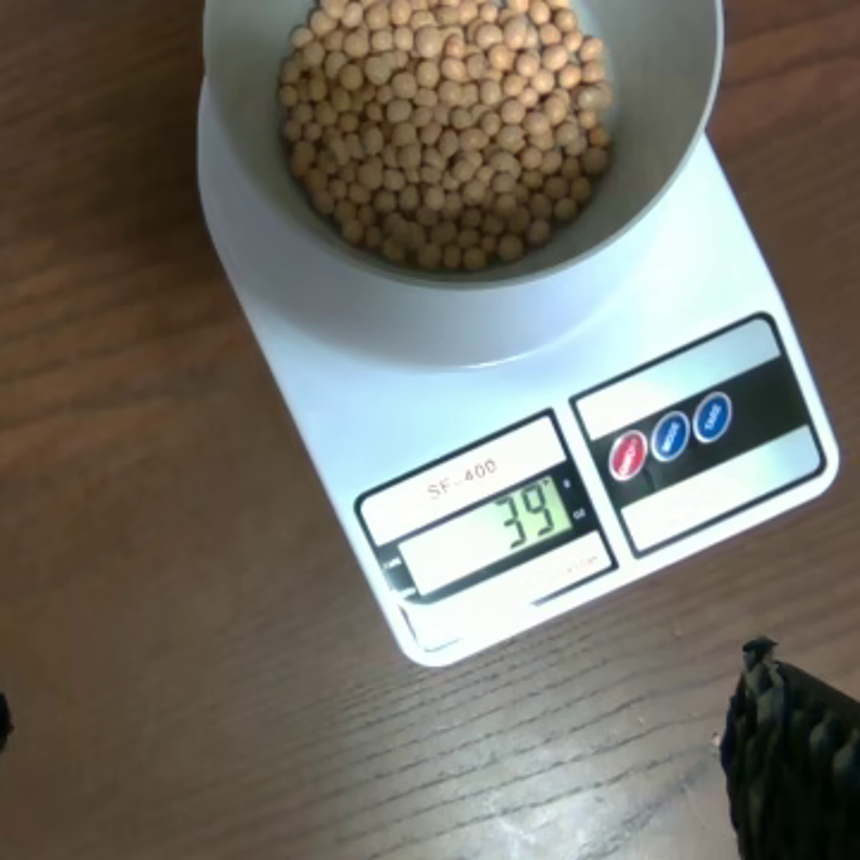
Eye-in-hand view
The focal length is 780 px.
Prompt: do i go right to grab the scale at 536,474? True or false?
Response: true

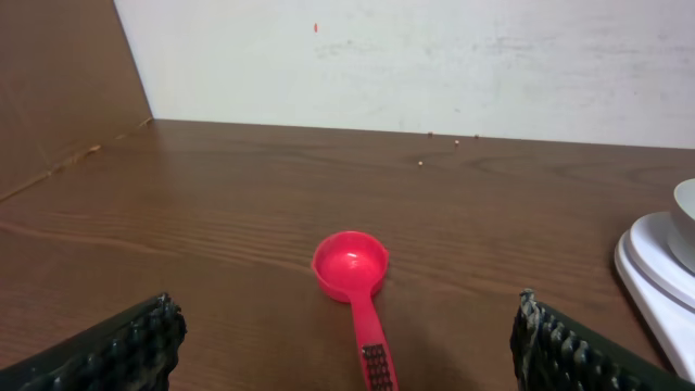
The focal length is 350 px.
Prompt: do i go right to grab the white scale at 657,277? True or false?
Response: true

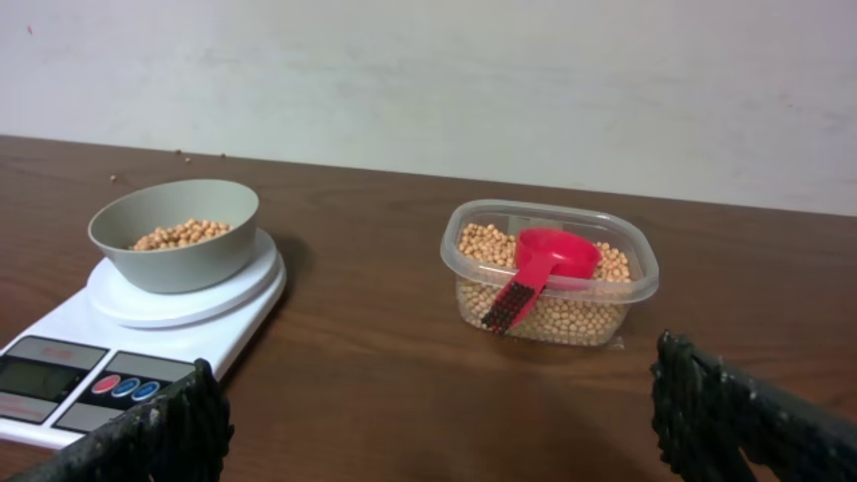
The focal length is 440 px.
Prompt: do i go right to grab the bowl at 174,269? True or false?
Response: false

